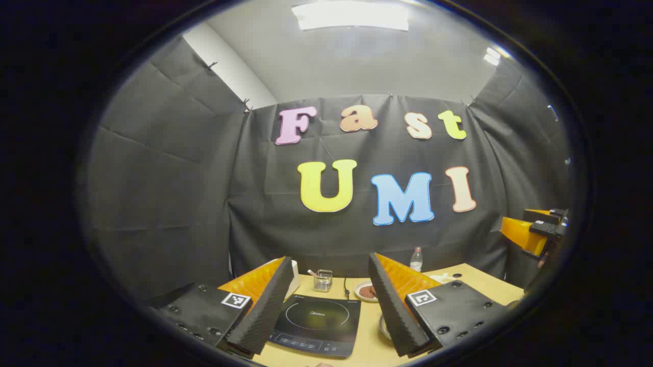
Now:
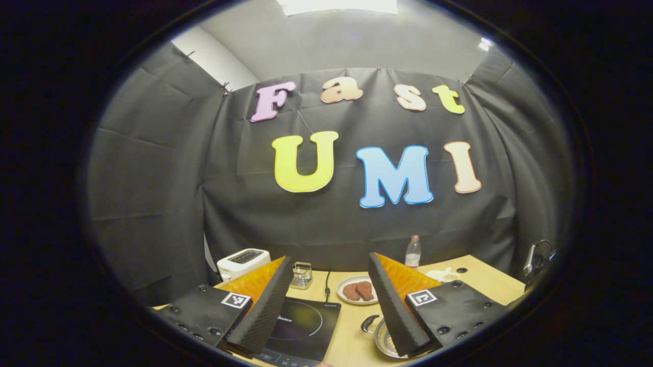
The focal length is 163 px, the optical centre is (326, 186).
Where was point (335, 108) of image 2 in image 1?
[353, 137]
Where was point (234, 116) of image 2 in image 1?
[259, 137]
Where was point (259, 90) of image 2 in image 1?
[282, 113]
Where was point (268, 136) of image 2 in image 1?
[293, 160]
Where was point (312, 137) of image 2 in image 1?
[334, 165]
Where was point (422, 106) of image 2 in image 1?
[428, 134]
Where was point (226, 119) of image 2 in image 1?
[250, 138]
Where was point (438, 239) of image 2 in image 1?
[438, 250]
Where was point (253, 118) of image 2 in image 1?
[278, 141]
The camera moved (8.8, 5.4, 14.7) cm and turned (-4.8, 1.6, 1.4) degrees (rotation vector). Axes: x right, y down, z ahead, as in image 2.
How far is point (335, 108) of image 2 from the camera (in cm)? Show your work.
Match in image 1: (353, 137)
Lens distortion: too large to triangulate
Estimated depth ≈ 83.2 cm
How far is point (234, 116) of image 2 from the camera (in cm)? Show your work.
Match in image 1: (259, 137)
Lens distortion: too large to triangulate
Estimated depth ≈ 92.9 cm
